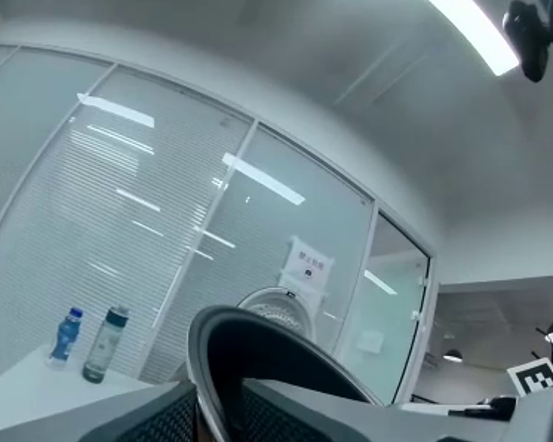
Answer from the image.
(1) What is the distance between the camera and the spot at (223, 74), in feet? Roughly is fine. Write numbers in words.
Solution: Five feet
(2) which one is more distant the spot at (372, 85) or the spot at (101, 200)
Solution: The spot at (372, 85)
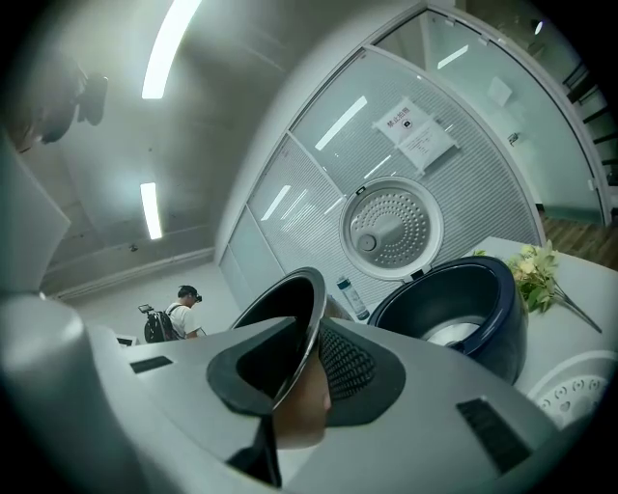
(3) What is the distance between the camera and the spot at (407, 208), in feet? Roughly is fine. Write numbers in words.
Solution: One foot
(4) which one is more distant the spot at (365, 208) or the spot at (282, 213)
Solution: The spot at (282, 213)
